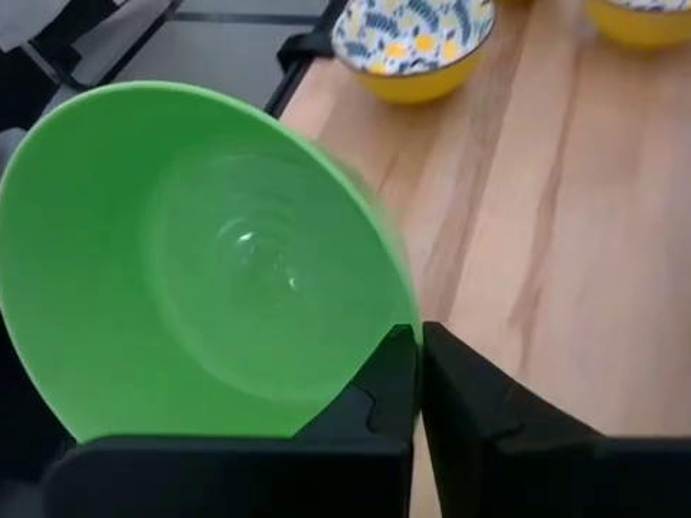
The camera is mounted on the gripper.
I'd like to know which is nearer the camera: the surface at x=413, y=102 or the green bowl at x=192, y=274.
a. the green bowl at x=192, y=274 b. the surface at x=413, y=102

a

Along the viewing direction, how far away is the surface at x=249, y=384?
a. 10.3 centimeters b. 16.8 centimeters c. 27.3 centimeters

b

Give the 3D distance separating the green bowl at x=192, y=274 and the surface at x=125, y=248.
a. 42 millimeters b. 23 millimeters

b

